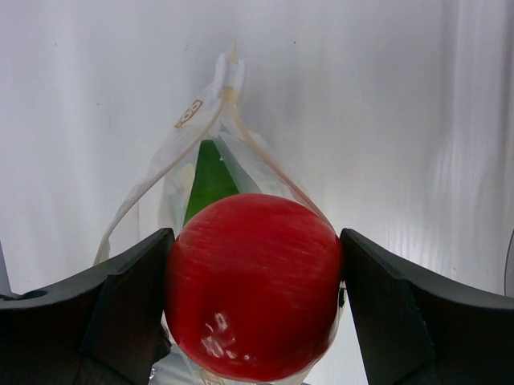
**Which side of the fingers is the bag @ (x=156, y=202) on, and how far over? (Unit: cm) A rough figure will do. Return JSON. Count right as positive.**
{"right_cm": -13}

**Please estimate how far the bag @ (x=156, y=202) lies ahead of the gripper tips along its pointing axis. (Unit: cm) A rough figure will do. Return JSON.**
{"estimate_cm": 18}

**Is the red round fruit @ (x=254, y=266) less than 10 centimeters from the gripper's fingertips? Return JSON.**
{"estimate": true}

